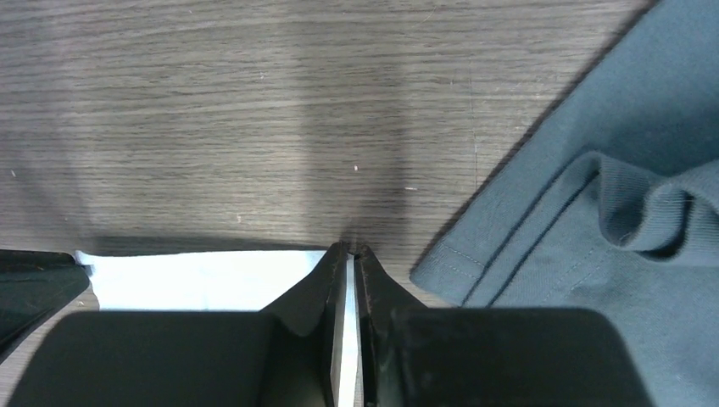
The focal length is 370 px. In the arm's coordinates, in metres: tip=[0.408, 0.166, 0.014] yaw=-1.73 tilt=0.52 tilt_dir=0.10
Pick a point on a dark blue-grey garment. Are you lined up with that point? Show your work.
Dark blue-grey garment: pixel (588, 229)
Where the gripper would land: (347, 252)
Offset right in the image ≈ 0.085 m
Offset up in the image ≈ 0.018 m
Image right, in the arm's axes = (cos(yaw), sin(yaw)) = (cos(-1.73), sin(-1.73)) = (-0.159, -0.987)
Image up, in the arm's axes = (-sin(yaw), cos(yaw)) = (0.987, -0.159)
Move = offset right · image right + offset up · image up = 0.085 · (-0.159, -0.987) + 0.018 · (0.987, -0.159) = (0.004, -0.087) m
Target = tip + move = (0.408, 0.166) + (0.004, -0.087) = (0.412, 0.079) m
Distance to move = √(0.004² + (-0.087)²) = 0.087 m
Lined up (within 0.02 m)? 0.087 ≥ 0.02, so no
